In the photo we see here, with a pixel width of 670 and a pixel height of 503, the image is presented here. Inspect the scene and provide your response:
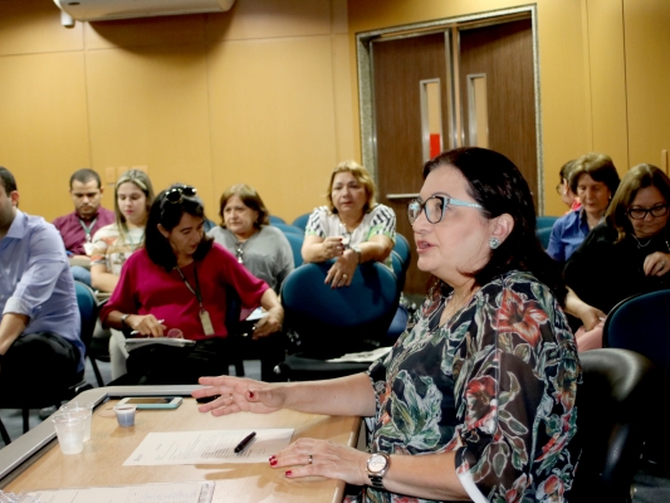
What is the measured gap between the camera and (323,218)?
445cm

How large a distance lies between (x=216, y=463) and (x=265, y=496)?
19 centimetres

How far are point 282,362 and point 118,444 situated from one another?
191 centimetres

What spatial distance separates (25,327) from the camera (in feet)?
10.9

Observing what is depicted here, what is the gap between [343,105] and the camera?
280 inches

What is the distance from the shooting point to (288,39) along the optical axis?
23.5ft

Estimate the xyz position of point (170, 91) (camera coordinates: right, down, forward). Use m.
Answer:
(-1.59, -1.55, 7.36)

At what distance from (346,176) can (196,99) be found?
346 cm

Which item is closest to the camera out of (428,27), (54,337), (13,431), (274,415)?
(274,415)

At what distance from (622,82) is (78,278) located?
3932 millimetres

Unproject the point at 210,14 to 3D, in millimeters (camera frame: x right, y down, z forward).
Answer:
(-1179, -2245, 7231)

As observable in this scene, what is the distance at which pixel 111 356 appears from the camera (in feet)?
12.8

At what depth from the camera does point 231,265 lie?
3.41m

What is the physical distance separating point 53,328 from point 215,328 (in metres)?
0.72

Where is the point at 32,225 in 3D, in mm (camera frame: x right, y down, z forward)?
(-1366, -116, 3426)

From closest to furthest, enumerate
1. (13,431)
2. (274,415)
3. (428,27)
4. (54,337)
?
1. (274,415)
2. (54,337)
3. (13,431)
4. (428,27)

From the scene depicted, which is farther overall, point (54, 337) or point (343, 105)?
point (343, 105)

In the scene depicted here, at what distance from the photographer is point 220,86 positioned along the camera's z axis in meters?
7.32

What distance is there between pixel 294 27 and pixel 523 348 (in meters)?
6.32

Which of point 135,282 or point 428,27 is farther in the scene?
point 428,27

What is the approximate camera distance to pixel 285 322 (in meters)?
3.62

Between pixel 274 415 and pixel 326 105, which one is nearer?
pixel 274 415

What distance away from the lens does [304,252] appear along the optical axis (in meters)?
4.25
